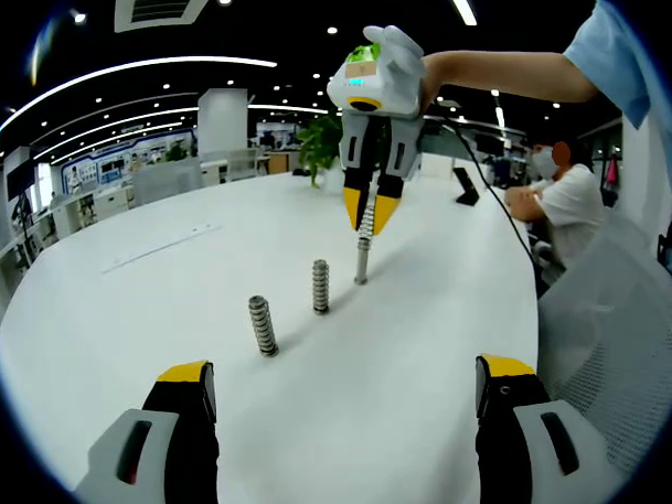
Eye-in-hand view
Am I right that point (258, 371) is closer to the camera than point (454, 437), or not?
no

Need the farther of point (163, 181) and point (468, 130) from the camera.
point (468, 130)

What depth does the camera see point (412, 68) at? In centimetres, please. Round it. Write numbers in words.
thirteen centimetres

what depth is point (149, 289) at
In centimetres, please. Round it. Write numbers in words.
twenty-five centimetres

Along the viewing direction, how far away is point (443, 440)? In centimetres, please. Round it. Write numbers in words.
eleven centimetres

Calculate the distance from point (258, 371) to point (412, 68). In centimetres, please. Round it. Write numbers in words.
twenty-seven centimetres

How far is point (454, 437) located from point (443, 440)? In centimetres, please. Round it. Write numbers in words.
one centimetre

